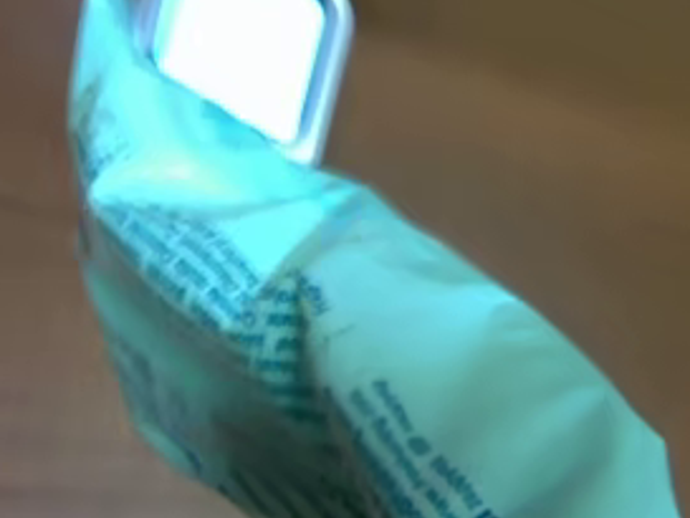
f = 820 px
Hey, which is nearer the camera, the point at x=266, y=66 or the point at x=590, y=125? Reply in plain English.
The point at x=266, y=66 sits closer.

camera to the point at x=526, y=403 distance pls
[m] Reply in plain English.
Estimated at 0.077 m.

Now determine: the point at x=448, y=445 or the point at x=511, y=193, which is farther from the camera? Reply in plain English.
The point at x=511, y=193 is further away.

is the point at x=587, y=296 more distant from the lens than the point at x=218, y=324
Yes.

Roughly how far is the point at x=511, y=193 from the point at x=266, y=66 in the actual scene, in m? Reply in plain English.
Around 0.151 m.

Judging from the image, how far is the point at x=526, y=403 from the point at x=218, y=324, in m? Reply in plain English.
About 0.034 m.

